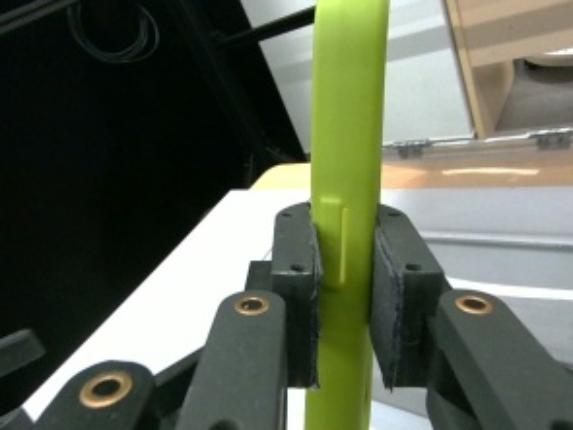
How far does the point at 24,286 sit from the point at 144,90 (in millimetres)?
727

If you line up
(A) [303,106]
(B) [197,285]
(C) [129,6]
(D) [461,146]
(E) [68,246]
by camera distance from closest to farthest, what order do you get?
(D) [461,146]
(B) [197,285]
(E) [68,246]
(C) [129,6]
(A) [303,106]

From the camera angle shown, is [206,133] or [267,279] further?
[206,133]

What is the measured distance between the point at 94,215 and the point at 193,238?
897 millimetres

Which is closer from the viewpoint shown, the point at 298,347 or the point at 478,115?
the point at 298,347

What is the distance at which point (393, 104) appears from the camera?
5.209 ft

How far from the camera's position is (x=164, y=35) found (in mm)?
1489

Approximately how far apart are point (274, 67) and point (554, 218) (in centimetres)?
156.3

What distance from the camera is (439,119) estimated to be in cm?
153.1

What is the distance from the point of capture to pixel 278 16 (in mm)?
1519

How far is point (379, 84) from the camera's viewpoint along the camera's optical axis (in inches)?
3.24

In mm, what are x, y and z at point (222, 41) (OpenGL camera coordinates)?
(-220, 598, -1457)

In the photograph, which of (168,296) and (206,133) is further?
(206,133)

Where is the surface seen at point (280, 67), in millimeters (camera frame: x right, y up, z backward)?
(-23, 610, -1737)

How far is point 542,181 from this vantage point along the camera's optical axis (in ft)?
1.251

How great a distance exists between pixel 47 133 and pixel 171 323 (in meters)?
1.040

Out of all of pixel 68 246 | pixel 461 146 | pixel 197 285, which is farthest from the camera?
pixel 68 246

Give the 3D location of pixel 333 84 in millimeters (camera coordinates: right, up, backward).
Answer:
(9, 25, -82)

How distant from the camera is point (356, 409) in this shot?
0.102m

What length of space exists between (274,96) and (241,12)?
30.8 centimetres

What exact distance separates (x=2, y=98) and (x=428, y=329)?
4.552ft

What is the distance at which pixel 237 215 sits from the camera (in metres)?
0.593

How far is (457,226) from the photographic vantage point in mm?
386
